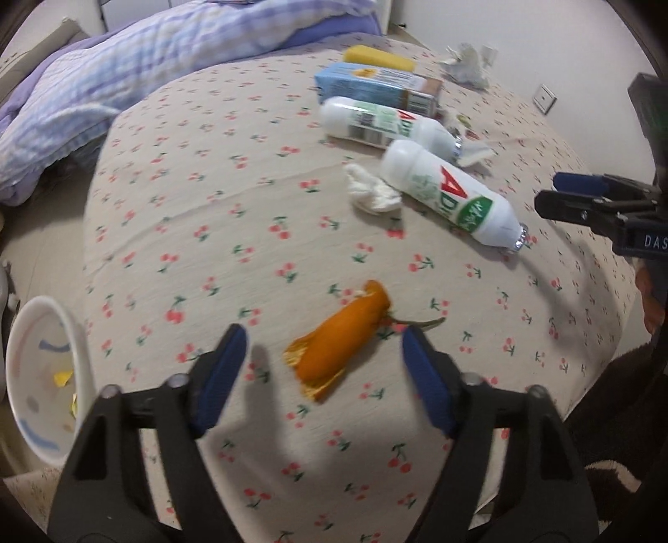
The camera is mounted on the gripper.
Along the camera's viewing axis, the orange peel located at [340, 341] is 12 cm out.
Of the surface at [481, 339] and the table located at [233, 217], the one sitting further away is the table located at [233, 217].
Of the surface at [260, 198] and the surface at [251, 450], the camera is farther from the surface at [260, 198].
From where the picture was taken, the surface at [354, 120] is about 18 cm away.
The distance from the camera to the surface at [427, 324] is 14 cm.
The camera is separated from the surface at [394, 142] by 16 cm.
